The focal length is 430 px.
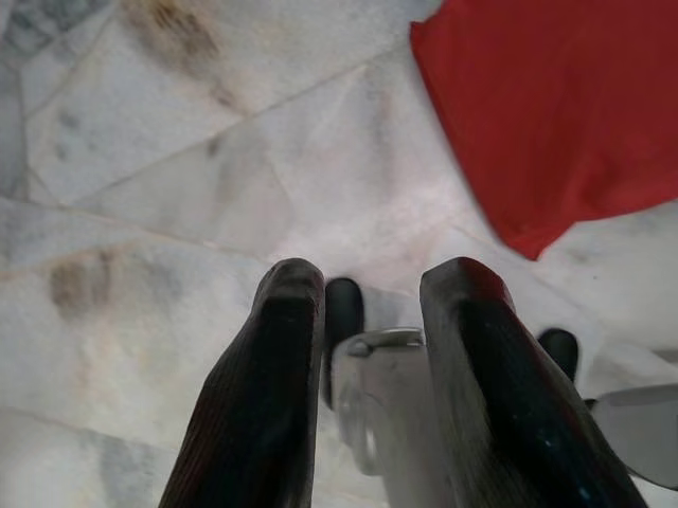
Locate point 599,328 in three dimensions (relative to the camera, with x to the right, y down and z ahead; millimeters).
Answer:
(396, 117, 651)

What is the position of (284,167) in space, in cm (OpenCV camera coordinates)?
(-8.6, -12.8, 64.6)

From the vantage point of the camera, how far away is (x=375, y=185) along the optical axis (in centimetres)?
64.6

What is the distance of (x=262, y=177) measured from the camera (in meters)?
0.65

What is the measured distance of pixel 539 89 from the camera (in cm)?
49.4

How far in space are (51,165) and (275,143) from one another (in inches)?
13.48

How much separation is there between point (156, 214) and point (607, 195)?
61.4cm

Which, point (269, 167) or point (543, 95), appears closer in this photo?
point (543, 95)

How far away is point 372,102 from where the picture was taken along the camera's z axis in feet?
2.15

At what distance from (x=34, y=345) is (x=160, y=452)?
24.9 cm

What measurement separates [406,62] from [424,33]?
0.07 meters

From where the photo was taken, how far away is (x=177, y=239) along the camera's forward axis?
64.2 centimetres

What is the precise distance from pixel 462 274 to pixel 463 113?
1.836ft

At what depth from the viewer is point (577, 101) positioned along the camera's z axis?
46.5 cm

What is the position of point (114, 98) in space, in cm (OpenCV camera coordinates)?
(-34.4, -23.4, 64.8)

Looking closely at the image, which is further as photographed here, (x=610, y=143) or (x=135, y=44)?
(x=135, y=44)

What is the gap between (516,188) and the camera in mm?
575

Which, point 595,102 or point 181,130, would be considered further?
point 181,130

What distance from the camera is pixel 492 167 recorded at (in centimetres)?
59.0

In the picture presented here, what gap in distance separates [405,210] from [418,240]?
0.167ft

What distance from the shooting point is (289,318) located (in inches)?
2.86
